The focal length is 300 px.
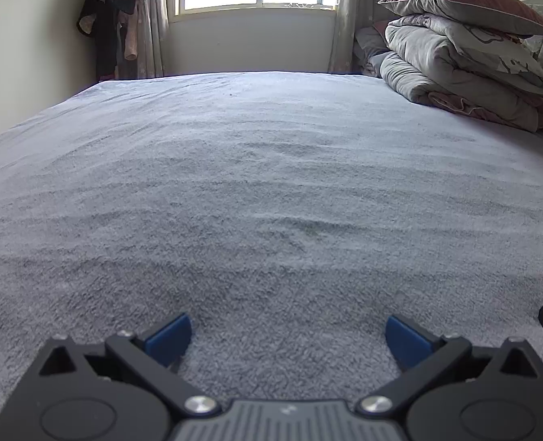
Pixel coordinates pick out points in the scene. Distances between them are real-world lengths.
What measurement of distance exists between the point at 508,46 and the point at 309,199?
0.88 m

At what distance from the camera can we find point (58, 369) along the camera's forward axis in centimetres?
6.7

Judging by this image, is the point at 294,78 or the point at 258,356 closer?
the point at 258,356

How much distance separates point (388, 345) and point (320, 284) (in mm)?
55

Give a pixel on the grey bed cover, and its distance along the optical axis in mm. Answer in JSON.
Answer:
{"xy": [291, 187], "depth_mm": 272}

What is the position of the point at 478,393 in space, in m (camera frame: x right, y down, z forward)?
(0.049, 0.041, 0.050)

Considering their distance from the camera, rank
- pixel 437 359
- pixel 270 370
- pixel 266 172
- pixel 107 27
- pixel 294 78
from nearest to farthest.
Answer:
1. pixel 437 359
2. pixel 270 370
3. pixel 266 172
4. pixel 294 78
5. pixel 107 27

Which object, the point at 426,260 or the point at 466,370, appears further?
the point at 426,260

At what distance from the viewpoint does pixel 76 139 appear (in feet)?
1.56

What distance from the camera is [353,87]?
92.7cm

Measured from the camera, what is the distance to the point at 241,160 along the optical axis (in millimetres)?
327

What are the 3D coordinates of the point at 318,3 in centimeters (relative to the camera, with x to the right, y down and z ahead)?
(35.8, -185.7, 205.2)

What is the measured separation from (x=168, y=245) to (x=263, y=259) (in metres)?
0.07

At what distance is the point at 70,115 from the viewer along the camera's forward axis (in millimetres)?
751

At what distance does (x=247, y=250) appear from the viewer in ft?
0.64

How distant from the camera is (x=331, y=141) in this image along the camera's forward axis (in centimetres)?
39.6

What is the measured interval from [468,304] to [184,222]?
205mm

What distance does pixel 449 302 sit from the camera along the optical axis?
0.499 ft
